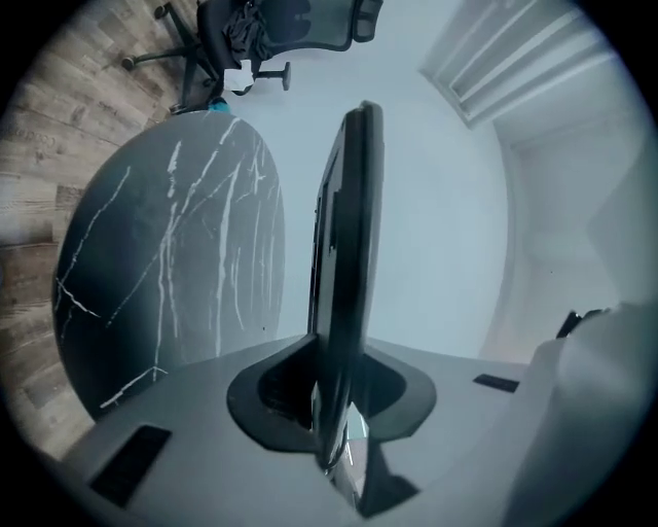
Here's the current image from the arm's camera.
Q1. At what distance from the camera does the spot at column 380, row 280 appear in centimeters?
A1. 85.2 centimetres

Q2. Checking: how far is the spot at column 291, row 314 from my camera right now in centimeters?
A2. 82.4 centimetres

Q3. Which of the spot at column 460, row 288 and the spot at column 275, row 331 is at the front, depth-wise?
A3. The spot at column 275, row 331

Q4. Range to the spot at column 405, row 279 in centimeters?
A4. 86.3 centimetres

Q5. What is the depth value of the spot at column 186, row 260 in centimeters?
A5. 15.5 centimetres

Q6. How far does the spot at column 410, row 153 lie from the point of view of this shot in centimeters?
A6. 77.2 centimetres

